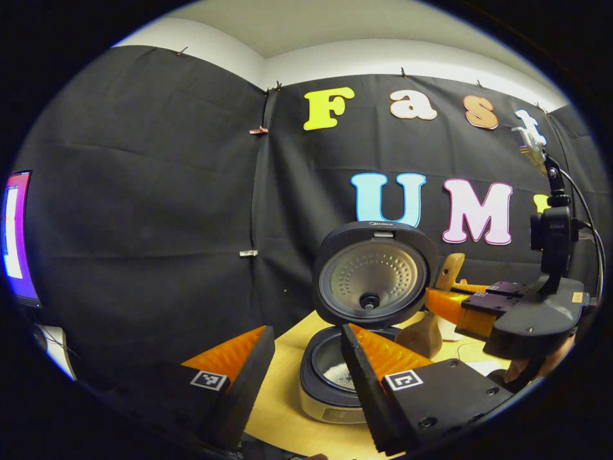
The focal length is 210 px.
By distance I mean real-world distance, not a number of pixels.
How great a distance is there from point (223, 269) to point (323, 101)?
3.636ft

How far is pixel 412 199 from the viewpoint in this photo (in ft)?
2.562

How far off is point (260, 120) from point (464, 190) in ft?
3.751

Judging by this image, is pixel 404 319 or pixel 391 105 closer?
pixel 404 319

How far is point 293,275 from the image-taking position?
3.312 ft

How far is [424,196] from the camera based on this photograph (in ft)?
2.485

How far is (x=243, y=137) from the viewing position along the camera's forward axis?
92.1 cm

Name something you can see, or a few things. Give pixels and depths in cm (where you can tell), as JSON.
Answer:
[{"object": "pot", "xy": [339, 370], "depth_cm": 34.9}, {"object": "light wooden table", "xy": [281, 395]}, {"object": "lit screen", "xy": [17, 232]}, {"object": "wooden spoon", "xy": [423, 335]}]

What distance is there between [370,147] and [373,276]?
73.7cm

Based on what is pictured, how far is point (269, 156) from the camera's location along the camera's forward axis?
1.039 m

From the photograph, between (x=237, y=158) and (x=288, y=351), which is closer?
(x=288, y=351)

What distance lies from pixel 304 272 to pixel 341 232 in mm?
707

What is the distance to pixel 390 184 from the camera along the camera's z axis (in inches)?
32.16

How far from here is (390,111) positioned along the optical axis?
0.783 m

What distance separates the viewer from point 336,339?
36.3cm

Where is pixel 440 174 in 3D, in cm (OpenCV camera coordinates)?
(58.6, -27.6, 72.0)

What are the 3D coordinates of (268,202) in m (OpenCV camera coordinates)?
(-0.200, -0.166, 1.050)

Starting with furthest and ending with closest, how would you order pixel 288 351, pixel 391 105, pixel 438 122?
1. pixel 391 105
2. pixel 438 122
3. pixel 288 351
